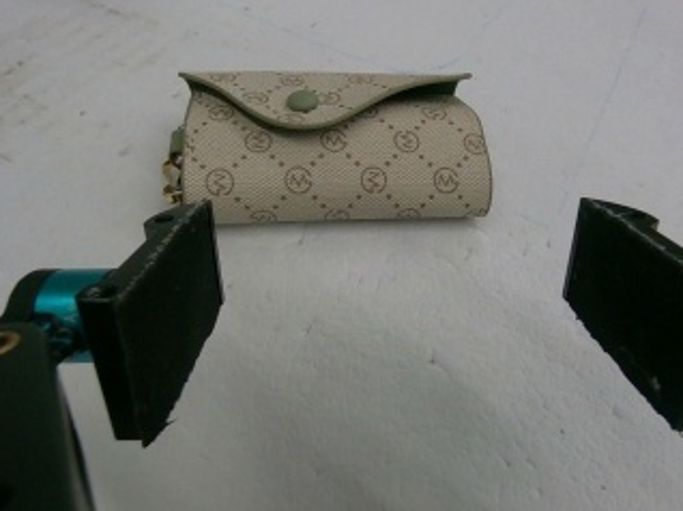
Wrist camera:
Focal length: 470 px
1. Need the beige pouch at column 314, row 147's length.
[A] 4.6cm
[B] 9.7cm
B
